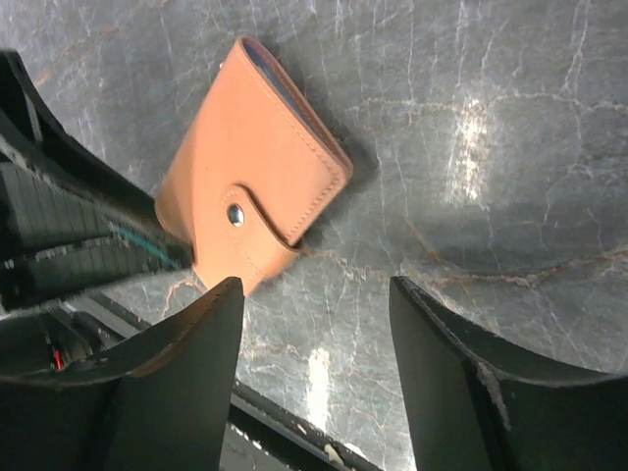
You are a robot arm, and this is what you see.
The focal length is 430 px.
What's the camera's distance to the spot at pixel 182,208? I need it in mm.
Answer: 210
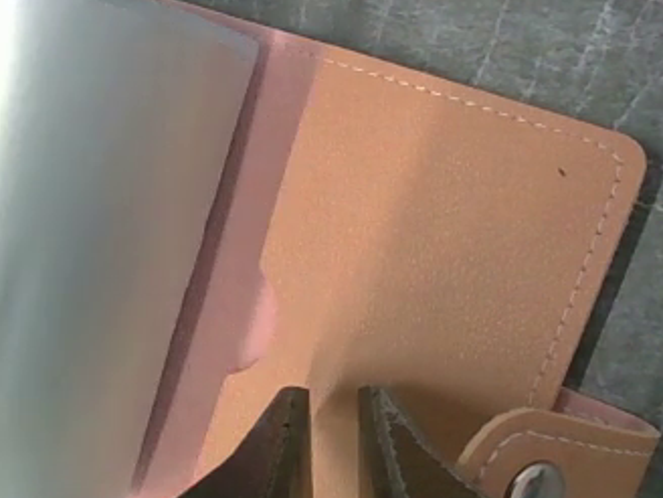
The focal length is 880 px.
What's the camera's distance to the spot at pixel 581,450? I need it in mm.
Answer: 132
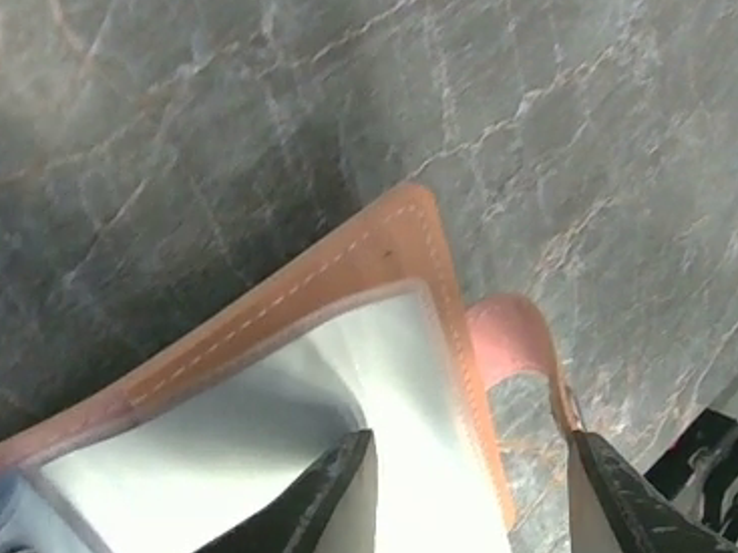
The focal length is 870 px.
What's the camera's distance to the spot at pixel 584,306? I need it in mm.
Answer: 219
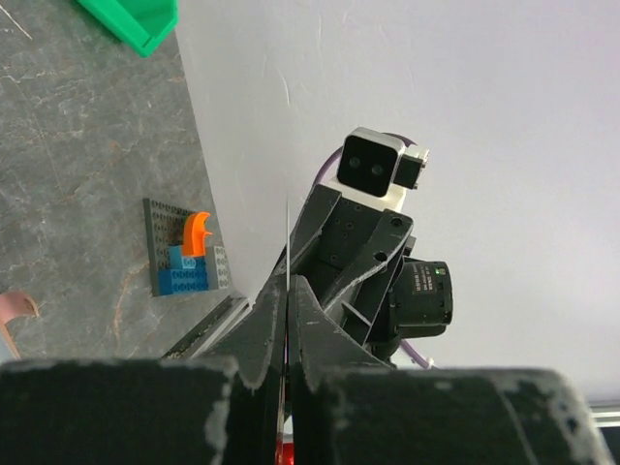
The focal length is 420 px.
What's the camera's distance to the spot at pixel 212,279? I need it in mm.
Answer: 604
